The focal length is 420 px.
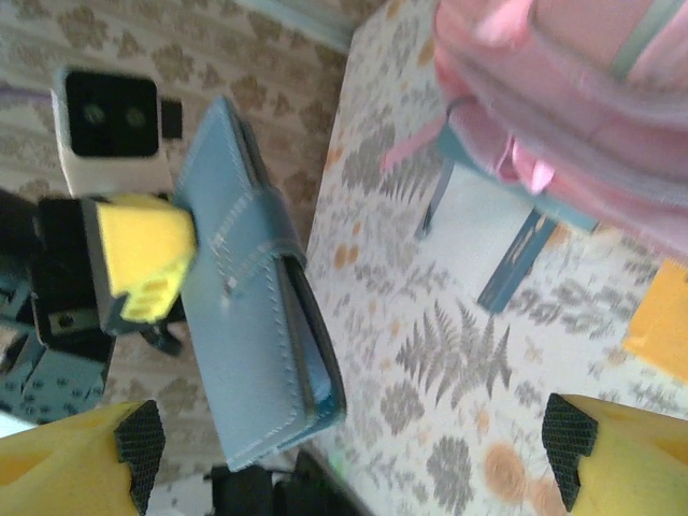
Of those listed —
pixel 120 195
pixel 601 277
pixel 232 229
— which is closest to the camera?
pixel 232 229

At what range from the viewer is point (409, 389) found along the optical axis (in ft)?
1.415

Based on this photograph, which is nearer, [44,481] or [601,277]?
[44,481]

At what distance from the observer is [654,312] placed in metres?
0.234

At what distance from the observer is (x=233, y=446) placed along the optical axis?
12.7 centimetres

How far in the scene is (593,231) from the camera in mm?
290

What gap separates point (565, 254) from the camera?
1.003ft

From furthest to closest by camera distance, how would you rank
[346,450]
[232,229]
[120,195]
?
[346,450] → [120,195] → [232,229]

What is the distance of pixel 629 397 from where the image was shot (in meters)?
0.249

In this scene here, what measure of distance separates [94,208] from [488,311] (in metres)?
0.288

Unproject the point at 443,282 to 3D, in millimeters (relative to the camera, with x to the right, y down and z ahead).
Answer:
(96, 25, 421)

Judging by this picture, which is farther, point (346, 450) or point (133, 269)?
point (346, 450)

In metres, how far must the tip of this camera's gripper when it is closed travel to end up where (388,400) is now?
0.386

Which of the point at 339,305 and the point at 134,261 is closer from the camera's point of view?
the point at 134,261

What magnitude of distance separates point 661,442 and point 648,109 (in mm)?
115

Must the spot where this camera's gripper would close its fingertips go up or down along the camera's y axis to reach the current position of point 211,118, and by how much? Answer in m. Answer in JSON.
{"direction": "up", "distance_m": 0.080}

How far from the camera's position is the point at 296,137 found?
82.2 centimetres

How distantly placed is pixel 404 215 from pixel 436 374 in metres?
0.196

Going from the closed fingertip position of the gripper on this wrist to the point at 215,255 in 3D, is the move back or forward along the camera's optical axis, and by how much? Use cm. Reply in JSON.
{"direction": "forward", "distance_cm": 4.1}

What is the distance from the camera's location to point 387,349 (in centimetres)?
47.9

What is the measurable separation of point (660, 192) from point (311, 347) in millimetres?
137

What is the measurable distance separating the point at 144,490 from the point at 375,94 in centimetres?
64.9

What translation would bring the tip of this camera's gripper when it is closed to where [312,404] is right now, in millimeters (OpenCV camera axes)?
(-9, -3, 1)

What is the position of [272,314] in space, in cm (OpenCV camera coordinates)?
(-1.9, 1.4, 10.5)

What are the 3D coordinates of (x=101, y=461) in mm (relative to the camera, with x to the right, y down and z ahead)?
(-43, 36, 72)

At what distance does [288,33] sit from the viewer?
80.7cm
